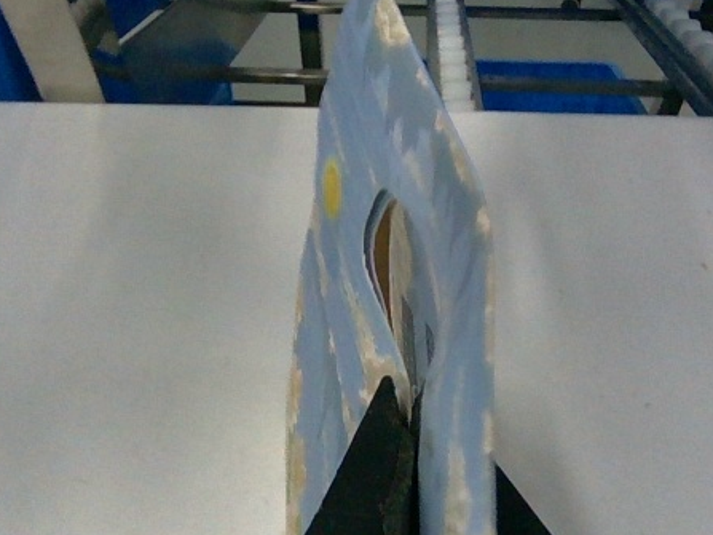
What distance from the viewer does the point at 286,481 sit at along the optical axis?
0.21 metres

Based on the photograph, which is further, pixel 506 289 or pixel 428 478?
pixel 506 289

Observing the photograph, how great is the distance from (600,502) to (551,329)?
67mm

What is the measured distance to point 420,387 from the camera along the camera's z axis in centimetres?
8.9

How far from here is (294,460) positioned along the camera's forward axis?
0.21m

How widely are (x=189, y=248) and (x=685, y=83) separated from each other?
489 mm

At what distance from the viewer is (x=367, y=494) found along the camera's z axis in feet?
0.24

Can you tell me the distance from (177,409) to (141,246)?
0.284 feet

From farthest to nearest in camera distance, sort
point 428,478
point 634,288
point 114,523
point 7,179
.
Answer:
point 7,179 > point 634,288 > point 114,523 > point 428,478

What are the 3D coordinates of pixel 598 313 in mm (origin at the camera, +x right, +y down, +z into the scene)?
(96, 18, 256)

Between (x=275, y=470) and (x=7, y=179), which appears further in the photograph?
(x=7, y=179)

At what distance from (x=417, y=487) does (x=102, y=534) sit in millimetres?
165

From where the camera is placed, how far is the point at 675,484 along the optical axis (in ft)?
0.69

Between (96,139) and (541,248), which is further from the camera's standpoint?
(96,139)

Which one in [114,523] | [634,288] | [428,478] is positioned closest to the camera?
[428,478]

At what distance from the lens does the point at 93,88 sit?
350 mm

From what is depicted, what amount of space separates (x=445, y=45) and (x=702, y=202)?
0.32m

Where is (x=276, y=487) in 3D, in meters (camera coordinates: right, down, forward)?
(-0.027, 0.074, 0.215)

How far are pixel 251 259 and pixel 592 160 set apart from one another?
0.564 ft

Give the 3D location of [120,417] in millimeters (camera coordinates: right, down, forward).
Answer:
(-86, 55, 233)

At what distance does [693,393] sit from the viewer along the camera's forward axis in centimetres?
23.2

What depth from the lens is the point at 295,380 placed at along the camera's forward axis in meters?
0.24

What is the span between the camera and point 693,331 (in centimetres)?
24.9
